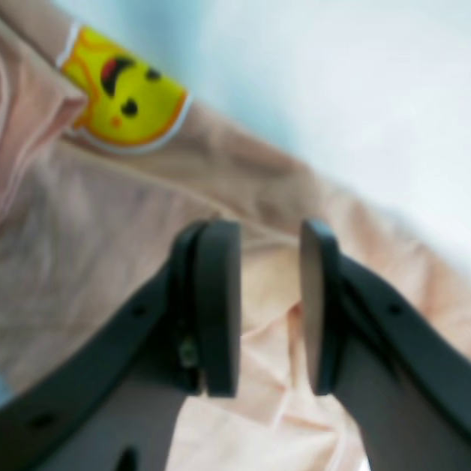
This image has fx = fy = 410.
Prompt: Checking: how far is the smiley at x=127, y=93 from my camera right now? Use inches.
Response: Depth: 8.7 inches.

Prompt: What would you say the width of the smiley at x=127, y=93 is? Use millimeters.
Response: About 68 millimeters across.

